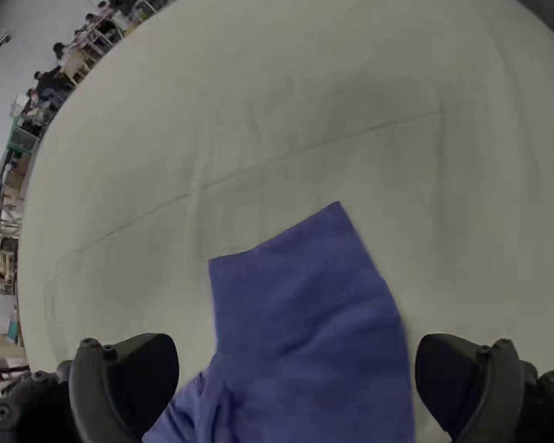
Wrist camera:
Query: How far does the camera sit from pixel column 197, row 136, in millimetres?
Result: 608
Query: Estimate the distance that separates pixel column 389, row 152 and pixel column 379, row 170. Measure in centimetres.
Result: 6
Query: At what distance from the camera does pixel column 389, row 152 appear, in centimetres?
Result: 45
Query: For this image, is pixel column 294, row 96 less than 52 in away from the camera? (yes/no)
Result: yes
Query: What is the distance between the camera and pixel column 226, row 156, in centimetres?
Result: 56
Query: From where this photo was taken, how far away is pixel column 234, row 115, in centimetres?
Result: 59
